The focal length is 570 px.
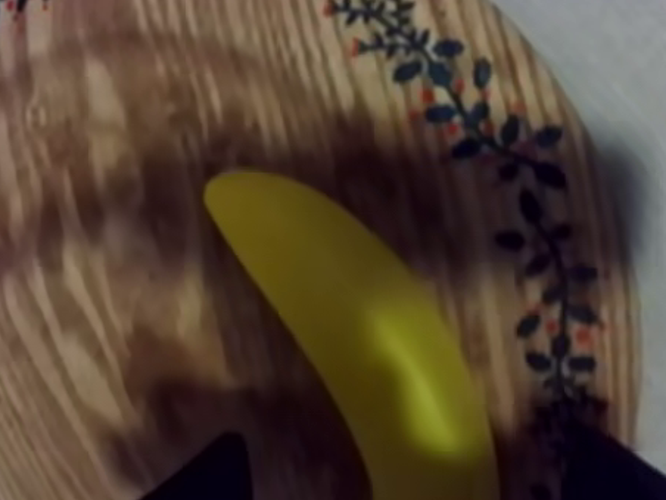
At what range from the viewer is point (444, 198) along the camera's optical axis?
0.510ft

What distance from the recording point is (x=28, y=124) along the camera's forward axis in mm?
180

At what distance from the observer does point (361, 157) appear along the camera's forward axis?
0.16 meters

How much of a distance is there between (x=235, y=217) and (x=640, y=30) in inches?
5.20

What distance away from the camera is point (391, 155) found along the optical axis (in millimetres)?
157

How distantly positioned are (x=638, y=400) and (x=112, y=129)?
0.615 feet

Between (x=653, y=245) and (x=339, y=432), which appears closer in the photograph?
(x=653, y=245)

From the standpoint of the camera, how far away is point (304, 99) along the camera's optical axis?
0.16 m

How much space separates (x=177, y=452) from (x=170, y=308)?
0.05 meters

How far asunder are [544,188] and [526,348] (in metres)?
0.05

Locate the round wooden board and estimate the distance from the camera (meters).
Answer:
[78,275], 0.185 meters

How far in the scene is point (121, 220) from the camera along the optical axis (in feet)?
0.59

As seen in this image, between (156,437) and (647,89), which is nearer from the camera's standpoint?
(647,89)

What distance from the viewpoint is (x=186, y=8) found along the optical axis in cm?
16.4

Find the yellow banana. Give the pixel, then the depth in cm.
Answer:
(373, 334), 14.2 cm

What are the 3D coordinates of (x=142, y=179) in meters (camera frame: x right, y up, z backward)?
(-0.062, 0.023, -0.175)

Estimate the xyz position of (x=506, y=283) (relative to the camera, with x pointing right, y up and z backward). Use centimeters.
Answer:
(4.8, -0.9, -15.5)

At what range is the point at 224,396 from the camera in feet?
0.59

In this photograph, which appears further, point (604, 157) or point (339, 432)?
point (339, 432)
